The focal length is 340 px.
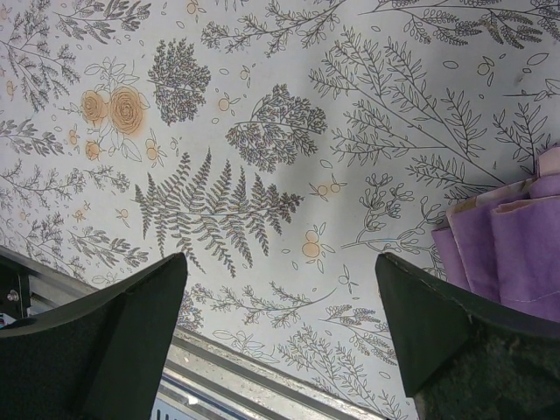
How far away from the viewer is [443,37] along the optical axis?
185 mm

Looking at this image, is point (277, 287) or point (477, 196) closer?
point (477, 196)

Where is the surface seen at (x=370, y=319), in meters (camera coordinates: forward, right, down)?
(0.234, 0.060, 0.072)

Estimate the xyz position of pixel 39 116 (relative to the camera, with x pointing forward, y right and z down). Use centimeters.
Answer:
(33.3, -23.9, -9.6)

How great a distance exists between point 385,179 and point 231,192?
0.371ft

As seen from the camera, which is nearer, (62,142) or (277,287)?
(277,287)

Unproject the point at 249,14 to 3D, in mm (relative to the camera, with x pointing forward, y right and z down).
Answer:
(226, -22, -133)

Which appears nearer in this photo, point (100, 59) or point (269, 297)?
point (269, 297)

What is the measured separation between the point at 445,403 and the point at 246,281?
0.196 metres

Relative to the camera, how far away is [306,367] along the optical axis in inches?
10.35

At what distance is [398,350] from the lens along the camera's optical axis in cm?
12.3

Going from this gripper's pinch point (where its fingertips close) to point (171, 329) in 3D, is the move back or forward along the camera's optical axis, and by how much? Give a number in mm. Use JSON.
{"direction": "back", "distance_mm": 21}

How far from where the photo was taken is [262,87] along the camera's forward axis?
0.765 ft

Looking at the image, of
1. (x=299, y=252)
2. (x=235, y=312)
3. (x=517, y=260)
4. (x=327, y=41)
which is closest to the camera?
(x=517, y=260)

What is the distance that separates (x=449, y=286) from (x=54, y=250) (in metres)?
0.396

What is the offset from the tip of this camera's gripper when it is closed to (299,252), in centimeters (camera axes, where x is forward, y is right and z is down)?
(9.6, 1.3, 0.9)

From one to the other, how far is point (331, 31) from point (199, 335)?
0.260 meters

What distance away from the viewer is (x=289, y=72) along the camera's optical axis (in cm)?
22.3

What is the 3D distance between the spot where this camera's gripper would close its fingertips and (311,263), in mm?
98

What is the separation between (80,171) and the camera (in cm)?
32.4

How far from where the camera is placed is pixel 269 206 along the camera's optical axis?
0.815 feet

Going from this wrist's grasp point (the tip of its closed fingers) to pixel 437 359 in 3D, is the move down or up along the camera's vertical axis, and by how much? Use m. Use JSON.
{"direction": "down", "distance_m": 0.020}

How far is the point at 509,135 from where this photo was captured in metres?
0.181

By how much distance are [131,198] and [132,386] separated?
9.23 inches

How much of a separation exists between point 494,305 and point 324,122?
6.26 inches

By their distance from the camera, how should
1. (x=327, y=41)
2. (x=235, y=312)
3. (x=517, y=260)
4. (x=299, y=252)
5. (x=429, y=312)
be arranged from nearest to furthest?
1. (x=429, y=312)
2. (x=517, y=260)
3. (x=327, y=41)
4. (x=299, y=252)
5. (x=235, y=312)

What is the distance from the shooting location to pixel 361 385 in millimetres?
247
